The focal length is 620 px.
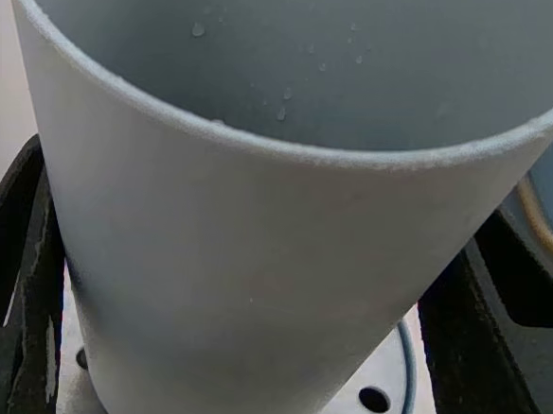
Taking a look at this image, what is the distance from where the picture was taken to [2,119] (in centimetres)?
14.9

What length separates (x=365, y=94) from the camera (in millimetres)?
128

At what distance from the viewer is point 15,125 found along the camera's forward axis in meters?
0.157

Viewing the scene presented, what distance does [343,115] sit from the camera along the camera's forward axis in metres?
0.134

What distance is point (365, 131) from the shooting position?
13.0 centimetres

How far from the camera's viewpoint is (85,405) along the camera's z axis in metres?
0.153

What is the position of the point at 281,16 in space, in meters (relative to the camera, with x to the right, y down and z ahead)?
(0.001, -0.040, 0.130)

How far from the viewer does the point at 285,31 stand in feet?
0.432

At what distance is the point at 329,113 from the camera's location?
0.446 feet

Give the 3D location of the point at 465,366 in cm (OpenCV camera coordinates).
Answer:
(2.8, 2.4, 10.0)

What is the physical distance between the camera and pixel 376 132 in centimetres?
12.8
